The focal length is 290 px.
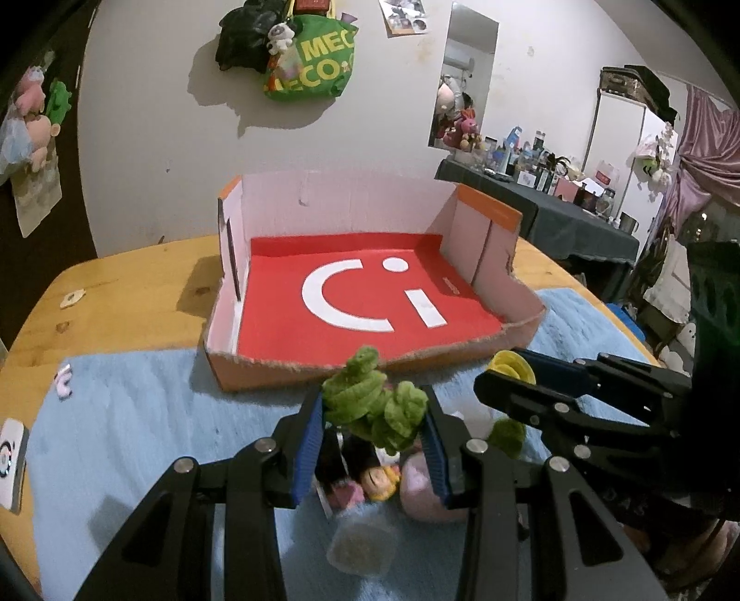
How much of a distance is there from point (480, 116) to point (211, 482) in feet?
5.331

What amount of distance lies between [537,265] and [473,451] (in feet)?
1.615

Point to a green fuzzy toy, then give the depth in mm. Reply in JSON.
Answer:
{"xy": [370, 402], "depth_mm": 104}

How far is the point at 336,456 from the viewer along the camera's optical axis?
14.2cm

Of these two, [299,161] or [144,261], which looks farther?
[299,161]

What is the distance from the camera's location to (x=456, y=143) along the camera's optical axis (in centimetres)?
118.2

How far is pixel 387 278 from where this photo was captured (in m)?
0.329

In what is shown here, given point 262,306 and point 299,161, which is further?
point 299,161

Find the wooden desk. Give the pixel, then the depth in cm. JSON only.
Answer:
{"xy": [130, 287], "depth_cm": 27.3}

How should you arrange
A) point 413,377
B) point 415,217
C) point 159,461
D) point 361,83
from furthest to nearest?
1. point 361,83
2. point 415,217
3. point 413,377
4. point 159,461

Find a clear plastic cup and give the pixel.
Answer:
(361, 546)

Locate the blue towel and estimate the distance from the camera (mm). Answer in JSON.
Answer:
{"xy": [139, 407], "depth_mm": 156}

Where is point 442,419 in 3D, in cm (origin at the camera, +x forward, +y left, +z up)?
(9.1, -2.5, -3.4)

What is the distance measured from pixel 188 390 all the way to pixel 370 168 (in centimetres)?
128.5

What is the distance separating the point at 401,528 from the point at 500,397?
0.094 m

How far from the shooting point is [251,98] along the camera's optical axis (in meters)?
0.826

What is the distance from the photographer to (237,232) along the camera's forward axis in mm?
249

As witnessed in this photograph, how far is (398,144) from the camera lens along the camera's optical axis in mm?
1149

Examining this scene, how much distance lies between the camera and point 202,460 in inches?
5.61

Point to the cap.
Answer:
[511, 368]

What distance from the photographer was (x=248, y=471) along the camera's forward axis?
6.5cm

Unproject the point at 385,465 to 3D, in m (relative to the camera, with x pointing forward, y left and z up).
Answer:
(0.148, -0.008, -0.083)
